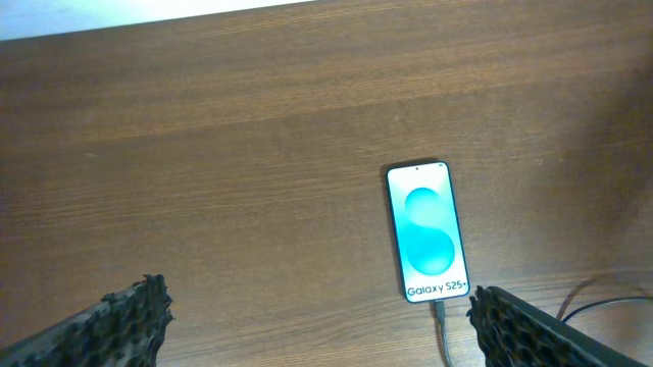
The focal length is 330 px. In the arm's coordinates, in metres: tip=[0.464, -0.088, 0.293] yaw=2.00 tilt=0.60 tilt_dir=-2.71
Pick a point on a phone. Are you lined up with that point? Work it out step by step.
Phone: at (420, 189)
Spot straight below the gripper: (324, 248)
Error right in the picture ~ 0.113 m
Error up in the picture ~ 0.071 m
Picture right, in the arm's axes = (cos(yaw), sin(yaw)) = (cos(2.00), sin(2.00)) = (-0.416, 0.909)
Picture up, in the arm's axes = (-sin(yaw), cos(yaw)) = (-0.909, -0.416)
Move = error right * picture right + error up * picture up = 0.113 * (-0.416, 0.909) + 0.071 * (-0.909, -0.416) = (-0.112, 0.073) m
New position = tip + move = (0.464, -0.088) + (-0.112, 0.073) = (0.352, -0.015) m
Length of the move = sqrt((-0.112)**2 + 0.073**2) = 0.134 m
Lined up (within 0.02 m)? 0.134 >= 0.02, so no
